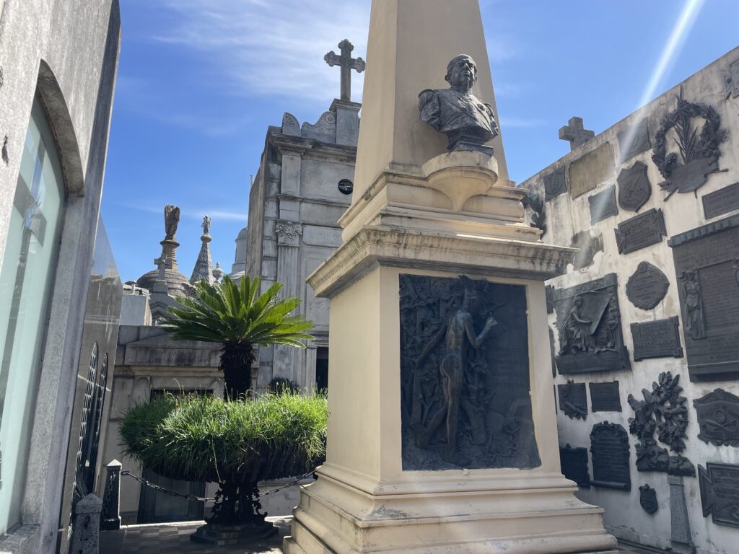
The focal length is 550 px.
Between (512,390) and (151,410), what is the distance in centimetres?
572

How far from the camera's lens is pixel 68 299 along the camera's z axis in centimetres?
430

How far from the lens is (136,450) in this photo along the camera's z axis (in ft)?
26.1

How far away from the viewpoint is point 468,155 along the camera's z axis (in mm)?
5137

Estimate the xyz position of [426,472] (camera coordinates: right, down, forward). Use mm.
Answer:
(460, 1565, 4445)

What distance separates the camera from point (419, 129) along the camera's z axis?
578 centimetres

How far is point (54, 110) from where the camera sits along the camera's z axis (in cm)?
362

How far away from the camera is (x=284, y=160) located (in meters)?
16.1

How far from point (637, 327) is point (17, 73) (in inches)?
338

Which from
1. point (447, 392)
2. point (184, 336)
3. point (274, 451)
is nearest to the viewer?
point (447, 392)

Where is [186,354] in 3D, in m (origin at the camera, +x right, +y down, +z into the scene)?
(-4.17, 1.77, 12.63)

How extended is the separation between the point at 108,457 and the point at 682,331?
36.0ft

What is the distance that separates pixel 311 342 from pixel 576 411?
23.4 feet

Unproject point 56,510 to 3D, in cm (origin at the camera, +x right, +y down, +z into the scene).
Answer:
(-270, 201, 479)

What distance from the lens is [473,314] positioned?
4922 mm

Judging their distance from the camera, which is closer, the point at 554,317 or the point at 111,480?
the point at 111,480

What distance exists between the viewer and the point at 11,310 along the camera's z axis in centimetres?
336

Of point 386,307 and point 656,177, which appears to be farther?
point 656,177

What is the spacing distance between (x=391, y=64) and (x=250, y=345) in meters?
6.13

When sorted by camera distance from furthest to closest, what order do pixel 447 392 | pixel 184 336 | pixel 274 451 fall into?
pixel 184 336 > pixel 274 451 > pixel 447 392

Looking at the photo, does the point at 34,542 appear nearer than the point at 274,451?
Yes

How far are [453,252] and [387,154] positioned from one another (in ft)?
4.55

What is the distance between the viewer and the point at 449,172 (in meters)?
5.19
